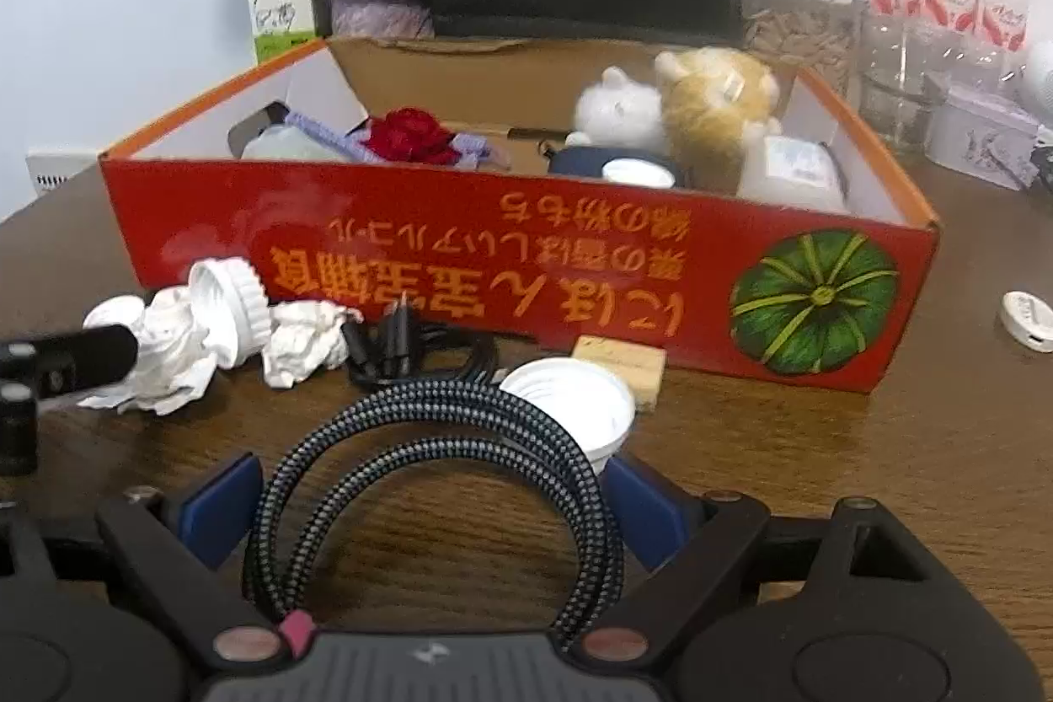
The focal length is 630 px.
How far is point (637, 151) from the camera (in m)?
0.311
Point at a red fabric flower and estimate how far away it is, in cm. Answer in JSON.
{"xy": [407, 135], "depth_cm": 33.9}
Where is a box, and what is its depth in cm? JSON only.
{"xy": [533, 253], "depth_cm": 20.6}
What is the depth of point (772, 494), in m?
0.168
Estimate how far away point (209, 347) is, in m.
0.217
